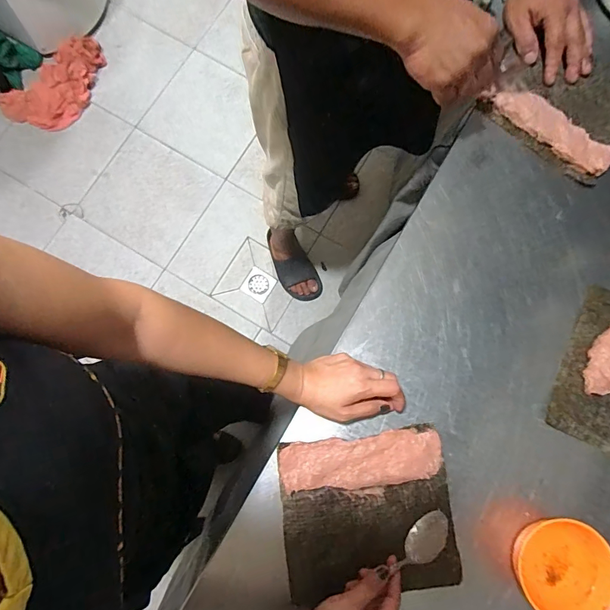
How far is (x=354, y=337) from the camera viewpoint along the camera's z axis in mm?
524

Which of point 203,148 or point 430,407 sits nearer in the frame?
point 430,407

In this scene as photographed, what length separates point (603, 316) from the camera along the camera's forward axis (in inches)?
21.69

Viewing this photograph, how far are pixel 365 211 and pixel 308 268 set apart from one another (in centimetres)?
34.9

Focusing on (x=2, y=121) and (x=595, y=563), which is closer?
(x=595, y=563)

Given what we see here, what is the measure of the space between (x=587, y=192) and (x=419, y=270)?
0.271 m

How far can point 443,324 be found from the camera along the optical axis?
0.535 metres

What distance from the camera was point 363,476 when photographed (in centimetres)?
47.5

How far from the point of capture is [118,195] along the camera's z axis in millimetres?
1422

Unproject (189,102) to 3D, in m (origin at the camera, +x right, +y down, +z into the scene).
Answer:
(-0.448, -0.778, 1.525)

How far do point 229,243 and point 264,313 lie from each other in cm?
28.1

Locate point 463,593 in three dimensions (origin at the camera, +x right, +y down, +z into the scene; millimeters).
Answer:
(187, 344, 470)

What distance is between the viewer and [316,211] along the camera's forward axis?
0.976 metres

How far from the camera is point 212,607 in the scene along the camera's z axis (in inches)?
18.84

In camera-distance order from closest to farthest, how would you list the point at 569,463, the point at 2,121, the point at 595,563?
the point at 595,563 → the point at 569,463 → the point at 2,121

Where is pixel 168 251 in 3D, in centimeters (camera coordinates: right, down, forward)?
(-48.3, -18.6, 136.7)

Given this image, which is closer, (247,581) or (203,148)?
(247,581)

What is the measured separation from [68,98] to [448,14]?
1501 mm

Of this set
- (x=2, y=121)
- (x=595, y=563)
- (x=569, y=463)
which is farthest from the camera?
(x=2, y=121)

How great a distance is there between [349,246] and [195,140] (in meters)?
0.712

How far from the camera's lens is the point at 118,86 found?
1.503 metres

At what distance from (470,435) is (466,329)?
136 mm

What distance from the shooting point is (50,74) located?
144.0cm
